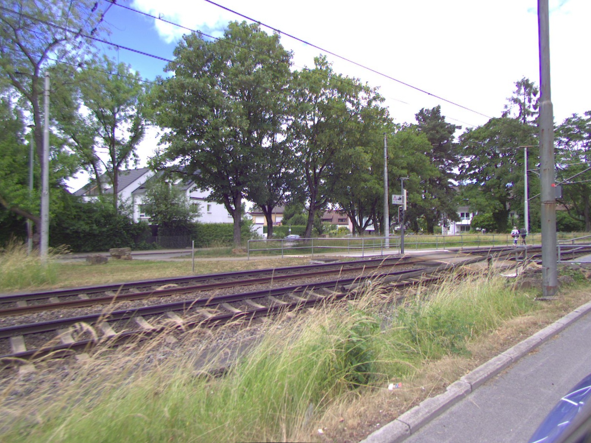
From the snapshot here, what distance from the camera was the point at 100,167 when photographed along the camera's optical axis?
35467mm

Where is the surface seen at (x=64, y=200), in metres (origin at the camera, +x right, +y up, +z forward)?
(-16.40, 1.42, 25.32)

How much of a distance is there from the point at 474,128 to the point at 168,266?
47.5 meters

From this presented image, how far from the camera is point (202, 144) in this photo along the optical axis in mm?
21865

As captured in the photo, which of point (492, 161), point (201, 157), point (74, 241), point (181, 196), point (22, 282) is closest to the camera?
point (22, 282)

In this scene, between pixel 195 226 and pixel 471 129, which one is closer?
pixel 195 226

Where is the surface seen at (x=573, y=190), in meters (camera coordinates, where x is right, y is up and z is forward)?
(36.77, 3.94, 50.22)

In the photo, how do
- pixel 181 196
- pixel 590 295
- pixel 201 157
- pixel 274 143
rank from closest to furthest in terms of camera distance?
pixel 590 295 → pixel 201 157 → pixel 274 143 → pixel 181 196

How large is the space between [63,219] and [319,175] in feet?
66.8

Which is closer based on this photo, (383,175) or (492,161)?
(383,175)

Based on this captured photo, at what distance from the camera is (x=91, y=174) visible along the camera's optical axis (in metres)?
37.3

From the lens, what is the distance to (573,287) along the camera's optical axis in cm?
742

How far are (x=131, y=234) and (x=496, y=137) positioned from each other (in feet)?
166

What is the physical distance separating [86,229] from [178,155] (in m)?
11.5

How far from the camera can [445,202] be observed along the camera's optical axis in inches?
1871

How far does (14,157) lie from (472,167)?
166ft

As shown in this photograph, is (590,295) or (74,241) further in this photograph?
(74,241)

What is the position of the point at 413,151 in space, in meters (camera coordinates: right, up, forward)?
(12.96, 7.41, 41.14)

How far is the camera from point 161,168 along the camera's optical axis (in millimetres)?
21108

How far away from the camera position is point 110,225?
97.3ft

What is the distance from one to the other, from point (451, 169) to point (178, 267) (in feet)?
172

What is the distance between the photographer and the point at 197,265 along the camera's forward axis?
15.4 m

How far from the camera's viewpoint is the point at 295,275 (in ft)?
40.4
